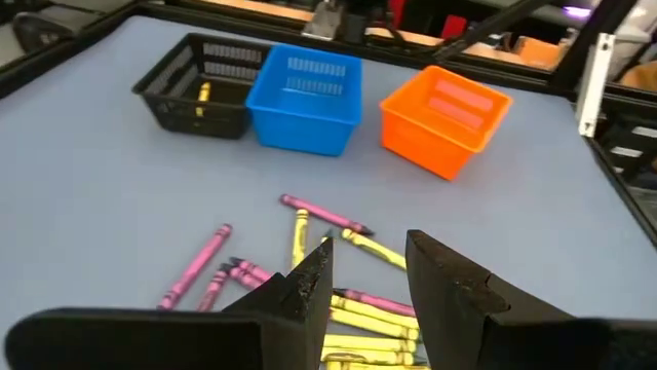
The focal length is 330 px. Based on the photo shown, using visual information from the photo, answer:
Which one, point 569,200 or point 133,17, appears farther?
point 133,17

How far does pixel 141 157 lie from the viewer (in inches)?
12.92

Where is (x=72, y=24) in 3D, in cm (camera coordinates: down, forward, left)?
(-22.6, 45.3, 35.7)

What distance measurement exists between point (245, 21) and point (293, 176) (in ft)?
1.215

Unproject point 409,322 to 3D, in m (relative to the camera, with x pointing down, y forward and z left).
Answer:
(0.099, 0.244, -0.057)

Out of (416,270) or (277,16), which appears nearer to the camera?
(416,270)

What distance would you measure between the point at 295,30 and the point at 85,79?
0.320 meters

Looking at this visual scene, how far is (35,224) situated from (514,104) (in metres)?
0.604

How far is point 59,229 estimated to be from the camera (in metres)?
0.261

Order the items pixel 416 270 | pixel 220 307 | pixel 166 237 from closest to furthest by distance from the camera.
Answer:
pixel 416 270, pixel 220 307, pixel 166 237

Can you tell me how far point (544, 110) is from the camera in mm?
519

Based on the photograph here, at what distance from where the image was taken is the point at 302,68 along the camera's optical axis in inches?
16.91

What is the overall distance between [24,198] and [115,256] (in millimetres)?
104

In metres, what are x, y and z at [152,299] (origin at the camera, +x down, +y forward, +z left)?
(0.079, 0.234, 0.127)

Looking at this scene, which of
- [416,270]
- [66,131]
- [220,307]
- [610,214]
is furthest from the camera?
[610,214]

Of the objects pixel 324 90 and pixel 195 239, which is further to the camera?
pixel 324 90

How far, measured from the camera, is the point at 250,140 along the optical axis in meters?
0.369

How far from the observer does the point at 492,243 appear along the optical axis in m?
0.316

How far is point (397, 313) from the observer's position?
25.0cm

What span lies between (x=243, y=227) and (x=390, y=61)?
1.323 ft

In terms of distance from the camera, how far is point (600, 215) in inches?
14.48

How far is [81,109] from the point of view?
36.5 cm

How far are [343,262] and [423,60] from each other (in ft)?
1.354
